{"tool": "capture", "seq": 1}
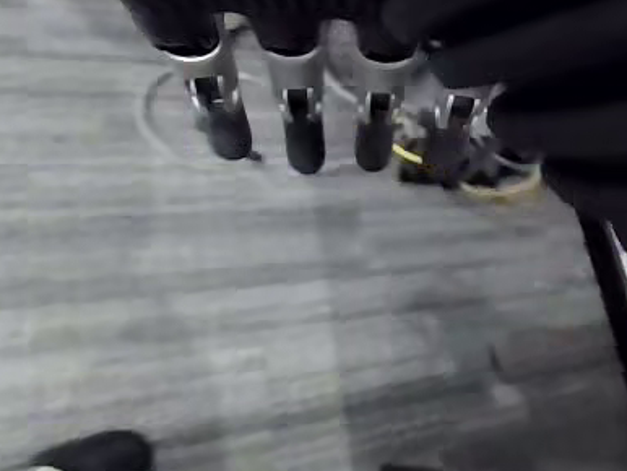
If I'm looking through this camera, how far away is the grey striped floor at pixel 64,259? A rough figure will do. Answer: about 60 cm
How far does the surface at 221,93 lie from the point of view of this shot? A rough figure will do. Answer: about 15 cm
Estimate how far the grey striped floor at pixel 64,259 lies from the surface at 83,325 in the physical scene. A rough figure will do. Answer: about 8 cm
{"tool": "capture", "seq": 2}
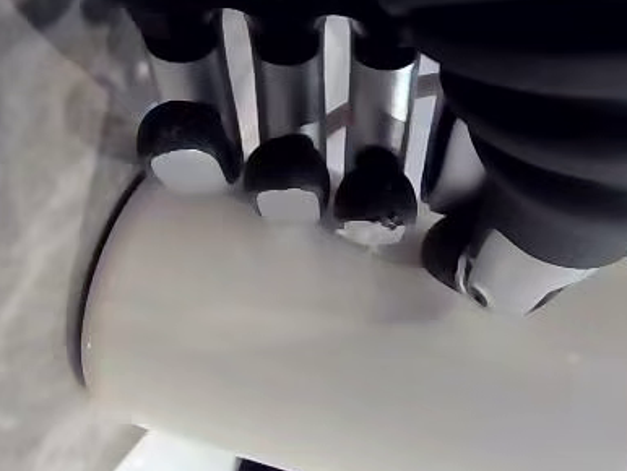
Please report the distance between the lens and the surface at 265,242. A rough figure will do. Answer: about 11 cm
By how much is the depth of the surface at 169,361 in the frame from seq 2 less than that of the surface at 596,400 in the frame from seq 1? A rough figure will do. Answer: 61 cm
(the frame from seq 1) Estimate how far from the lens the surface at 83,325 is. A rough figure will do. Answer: about 58 cm
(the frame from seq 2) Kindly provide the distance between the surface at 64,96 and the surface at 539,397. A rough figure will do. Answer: about 10 cm
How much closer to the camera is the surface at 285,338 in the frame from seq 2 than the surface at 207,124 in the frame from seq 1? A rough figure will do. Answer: 5 cm
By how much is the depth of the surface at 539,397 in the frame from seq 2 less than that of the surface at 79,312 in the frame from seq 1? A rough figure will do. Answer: 49 cm
